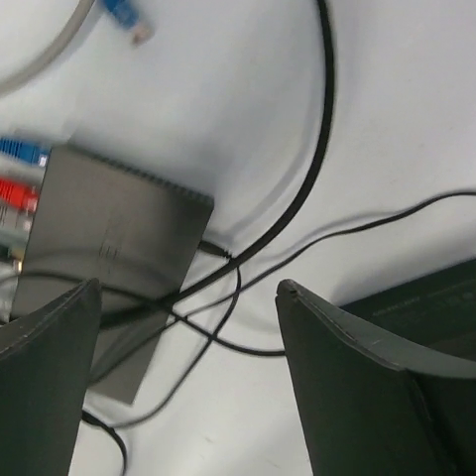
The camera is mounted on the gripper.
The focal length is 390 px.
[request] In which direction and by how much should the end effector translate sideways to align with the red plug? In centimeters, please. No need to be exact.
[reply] Left by 10cm.
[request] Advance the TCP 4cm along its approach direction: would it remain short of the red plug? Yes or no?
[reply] Yes.
